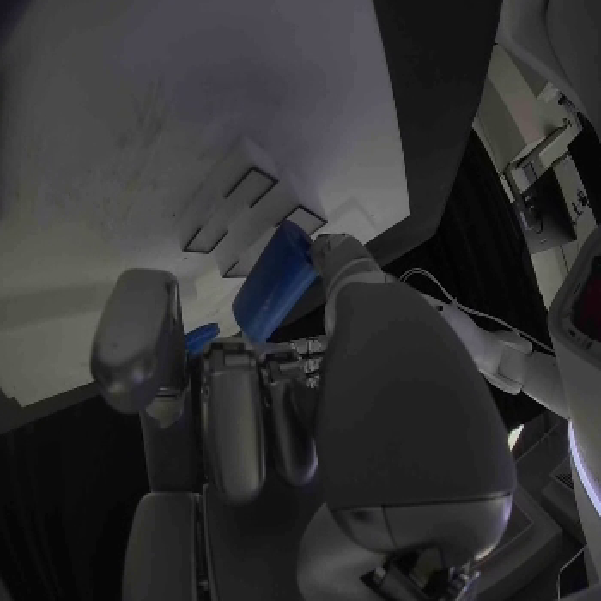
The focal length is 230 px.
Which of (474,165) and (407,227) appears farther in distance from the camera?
(474,165)

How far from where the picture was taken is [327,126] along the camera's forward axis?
105 mm

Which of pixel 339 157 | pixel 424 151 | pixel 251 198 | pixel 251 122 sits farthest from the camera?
pixel 424 151

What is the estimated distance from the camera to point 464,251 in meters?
1.080

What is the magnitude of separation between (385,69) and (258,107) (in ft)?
0.200

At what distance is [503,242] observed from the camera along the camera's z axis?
3.158 ft

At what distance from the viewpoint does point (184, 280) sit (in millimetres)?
167

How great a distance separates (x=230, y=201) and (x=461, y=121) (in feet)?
0.615

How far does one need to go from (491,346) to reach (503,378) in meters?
0.078

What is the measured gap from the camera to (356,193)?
180mm

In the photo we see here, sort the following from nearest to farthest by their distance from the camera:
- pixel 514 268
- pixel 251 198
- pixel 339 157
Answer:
pixel 251 198 → pixel 339 157 → pixel 514 268

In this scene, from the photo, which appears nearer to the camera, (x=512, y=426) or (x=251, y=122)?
(x=251, y=122)

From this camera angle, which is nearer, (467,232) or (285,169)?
(285,169)

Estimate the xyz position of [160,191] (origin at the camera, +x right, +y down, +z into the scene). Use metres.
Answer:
(-0.063, -0.039, 0.089)

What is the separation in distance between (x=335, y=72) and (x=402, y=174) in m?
0.136

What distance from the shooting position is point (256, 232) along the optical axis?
0.131 metres

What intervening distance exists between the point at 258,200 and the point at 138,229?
0.205ft

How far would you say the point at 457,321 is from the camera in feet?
1.392

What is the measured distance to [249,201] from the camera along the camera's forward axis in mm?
111

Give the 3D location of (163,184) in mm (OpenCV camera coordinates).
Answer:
(-60, -41, 88)

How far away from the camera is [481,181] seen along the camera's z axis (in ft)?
3.242

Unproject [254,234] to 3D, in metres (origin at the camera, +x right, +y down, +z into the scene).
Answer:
(-0.027, -0.031, 0.132)

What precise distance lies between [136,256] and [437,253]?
1.368 m
